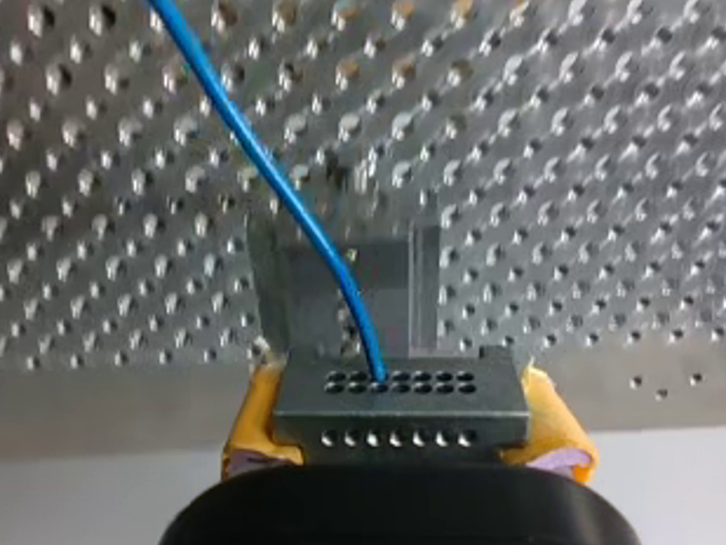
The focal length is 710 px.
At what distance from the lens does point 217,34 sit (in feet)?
0.807

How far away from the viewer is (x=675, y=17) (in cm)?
24.4

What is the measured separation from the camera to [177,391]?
1.140 ft

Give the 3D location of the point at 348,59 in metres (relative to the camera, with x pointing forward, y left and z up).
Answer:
(0.252, 0.005, 0.075)

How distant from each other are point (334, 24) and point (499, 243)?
113 mm

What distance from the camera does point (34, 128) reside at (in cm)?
26.5

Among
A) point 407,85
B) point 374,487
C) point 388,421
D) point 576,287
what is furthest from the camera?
point 576,287

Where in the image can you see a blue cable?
[269,165]

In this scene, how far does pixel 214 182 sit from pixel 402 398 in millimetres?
187

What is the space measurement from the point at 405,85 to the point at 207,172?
8.3 centimetres

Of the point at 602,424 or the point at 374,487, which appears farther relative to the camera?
the point at 602,424

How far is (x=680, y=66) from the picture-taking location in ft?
0.844

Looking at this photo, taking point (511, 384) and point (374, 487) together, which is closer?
point (374, 487)

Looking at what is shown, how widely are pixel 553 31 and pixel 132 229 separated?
0.178 meters

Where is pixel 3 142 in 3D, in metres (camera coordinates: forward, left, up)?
(0.269, 0.132, 0.048)

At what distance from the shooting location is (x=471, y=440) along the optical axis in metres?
0.111

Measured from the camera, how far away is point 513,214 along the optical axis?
0.291 metres

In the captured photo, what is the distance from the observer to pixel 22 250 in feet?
0.974

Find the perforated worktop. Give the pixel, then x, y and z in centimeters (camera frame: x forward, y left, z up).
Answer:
(621, 165), at (27.9, -10.3, 4.2)

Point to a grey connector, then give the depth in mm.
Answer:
[400, 395], 114 mm
